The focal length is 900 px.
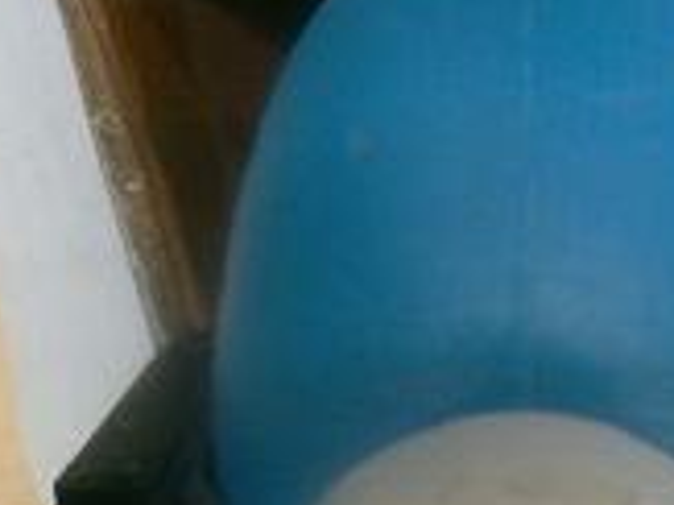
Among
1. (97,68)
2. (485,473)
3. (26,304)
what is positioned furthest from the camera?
(26,304)

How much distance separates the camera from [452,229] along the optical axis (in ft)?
0.240

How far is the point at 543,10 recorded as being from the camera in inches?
3.15

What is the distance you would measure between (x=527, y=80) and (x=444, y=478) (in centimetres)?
3.6

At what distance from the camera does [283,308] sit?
0.258 ft

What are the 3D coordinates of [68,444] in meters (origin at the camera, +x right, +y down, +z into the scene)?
(-0.092, 0.067, 0.315)

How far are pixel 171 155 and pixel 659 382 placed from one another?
0.072 meters

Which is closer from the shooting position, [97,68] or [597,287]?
[597,287]

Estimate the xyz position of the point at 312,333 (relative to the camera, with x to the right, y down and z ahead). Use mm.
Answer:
(-2, 7, 76)

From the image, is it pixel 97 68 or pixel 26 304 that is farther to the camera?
pixel 26 304

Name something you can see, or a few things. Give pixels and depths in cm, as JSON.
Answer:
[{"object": "open cardboard box", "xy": [134, 97], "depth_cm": 11.1}]

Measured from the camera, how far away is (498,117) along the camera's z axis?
0.075 meters

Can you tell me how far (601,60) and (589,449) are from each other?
1.37 inches

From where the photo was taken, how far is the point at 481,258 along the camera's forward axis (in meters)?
0.072

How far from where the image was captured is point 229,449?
0.080m

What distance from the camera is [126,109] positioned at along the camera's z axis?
0.110m

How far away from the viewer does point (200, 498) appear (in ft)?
0.257

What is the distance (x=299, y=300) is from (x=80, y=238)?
234 millimetres
